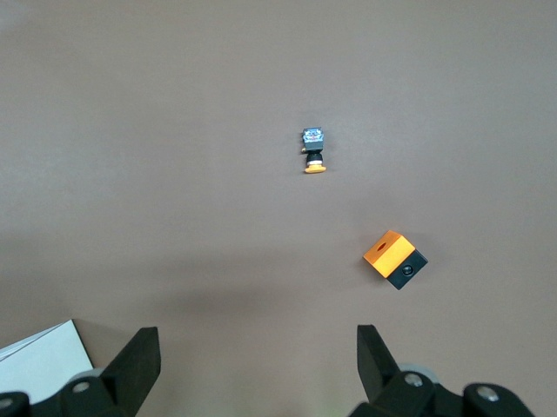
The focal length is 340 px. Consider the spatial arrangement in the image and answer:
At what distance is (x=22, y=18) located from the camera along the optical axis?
0.629 m

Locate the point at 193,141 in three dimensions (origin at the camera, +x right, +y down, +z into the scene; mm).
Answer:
(-164, -130, 636)

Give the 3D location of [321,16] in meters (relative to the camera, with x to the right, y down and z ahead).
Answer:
(0.075, -0.355, 0.613)

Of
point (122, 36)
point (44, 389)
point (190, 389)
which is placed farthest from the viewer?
point (190, 389)

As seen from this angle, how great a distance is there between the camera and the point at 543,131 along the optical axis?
617 millimetres

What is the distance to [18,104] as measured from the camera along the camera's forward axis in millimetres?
640

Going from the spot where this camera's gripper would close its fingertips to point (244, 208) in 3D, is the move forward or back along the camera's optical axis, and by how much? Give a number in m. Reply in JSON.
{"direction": "forward", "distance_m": 0.479}

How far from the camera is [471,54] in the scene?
0.611 metres

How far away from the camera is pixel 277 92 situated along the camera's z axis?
0.626 metres

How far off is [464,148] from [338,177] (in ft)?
0.784

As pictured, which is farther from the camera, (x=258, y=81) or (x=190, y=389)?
(x=190, y=389)

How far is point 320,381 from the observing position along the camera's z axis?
66.4 cm

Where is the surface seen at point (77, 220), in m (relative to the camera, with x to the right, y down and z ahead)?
(-0.398, 0.020, 0.653)

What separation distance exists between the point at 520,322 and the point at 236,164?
625mm

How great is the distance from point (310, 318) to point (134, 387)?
0.559 meters

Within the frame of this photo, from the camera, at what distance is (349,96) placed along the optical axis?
2.042ft

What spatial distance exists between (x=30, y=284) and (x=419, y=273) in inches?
30.17

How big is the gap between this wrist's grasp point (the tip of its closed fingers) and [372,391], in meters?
0.058

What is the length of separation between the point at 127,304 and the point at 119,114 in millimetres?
371

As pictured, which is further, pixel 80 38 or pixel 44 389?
pixel 80 38

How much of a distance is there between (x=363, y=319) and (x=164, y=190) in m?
0.458

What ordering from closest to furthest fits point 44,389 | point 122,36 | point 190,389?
point 44,389
point 122,36
point 190,389

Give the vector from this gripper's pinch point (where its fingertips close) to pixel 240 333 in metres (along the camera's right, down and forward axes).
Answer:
(-0.068, 0.183, 0.497)

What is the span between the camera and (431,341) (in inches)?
25.65

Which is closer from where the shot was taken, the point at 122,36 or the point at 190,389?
the point at 122,36

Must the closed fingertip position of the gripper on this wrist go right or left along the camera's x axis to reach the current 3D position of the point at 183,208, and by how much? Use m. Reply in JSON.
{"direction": "left", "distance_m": 0.176}

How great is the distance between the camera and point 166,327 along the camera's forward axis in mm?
663
